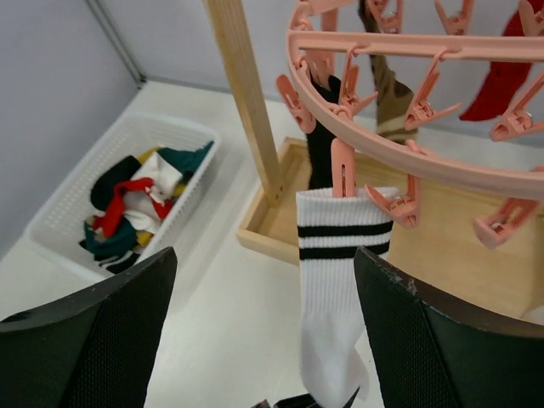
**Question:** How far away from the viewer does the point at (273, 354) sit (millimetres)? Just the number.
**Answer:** 522

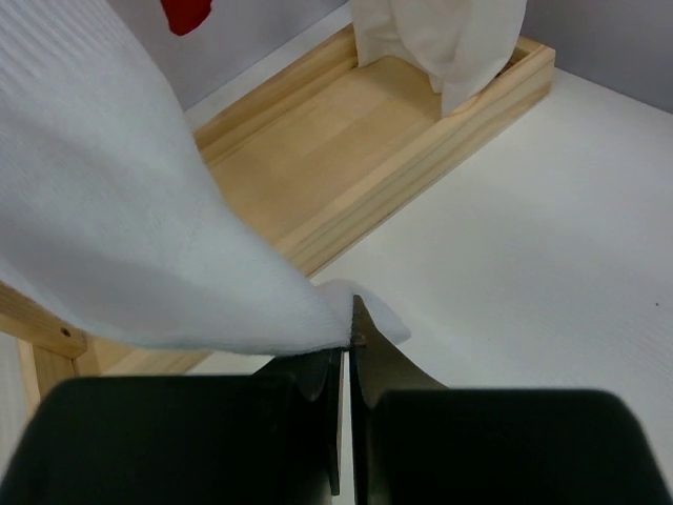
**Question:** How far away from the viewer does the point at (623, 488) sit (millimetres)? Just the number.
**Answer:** 29

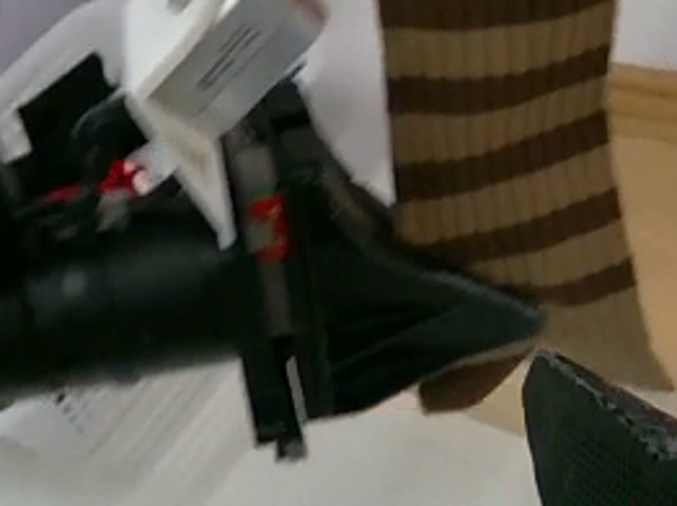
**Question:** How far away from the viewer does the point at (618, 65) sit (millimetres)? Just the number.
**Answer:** 636

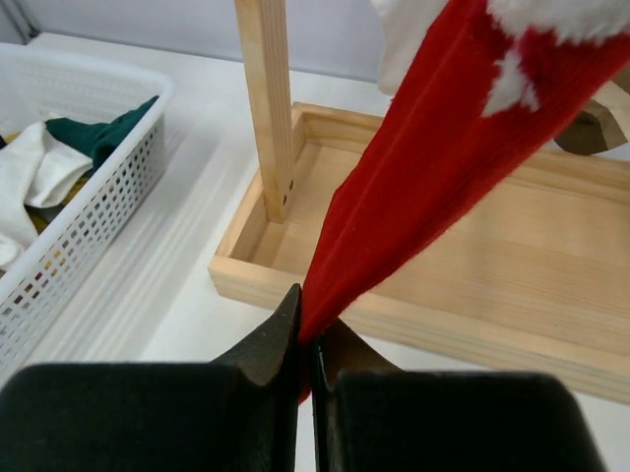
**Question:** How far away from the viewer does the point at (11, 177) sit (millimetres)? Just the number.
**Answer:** 364

